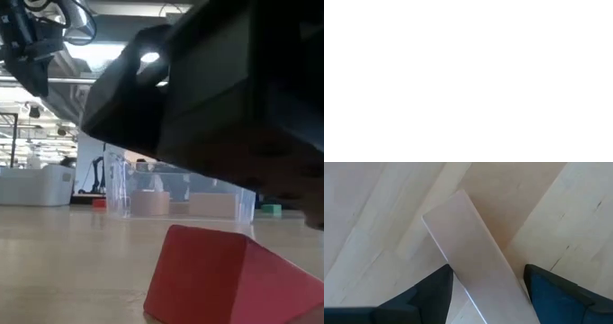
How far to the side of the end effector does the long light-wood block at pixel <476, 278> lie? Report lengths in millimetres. Left 9 millimeters
